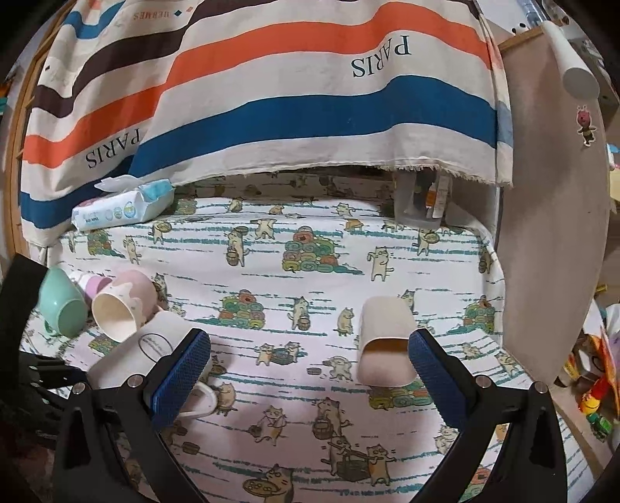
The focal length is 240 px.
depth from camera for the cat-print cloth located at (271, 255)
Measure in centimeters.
31.8

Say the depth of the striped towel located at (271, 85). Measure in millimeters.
269

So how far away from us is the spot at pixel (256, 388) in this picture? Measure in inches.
8.7

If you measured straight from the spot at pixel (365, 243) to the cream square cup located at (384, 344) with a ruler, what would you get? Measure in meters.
0.138

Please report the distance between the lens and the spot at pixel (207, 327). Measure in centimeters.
32.2

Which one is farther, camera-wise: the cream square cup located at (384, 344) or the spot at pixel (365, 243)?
spot at pixel (365, 243)

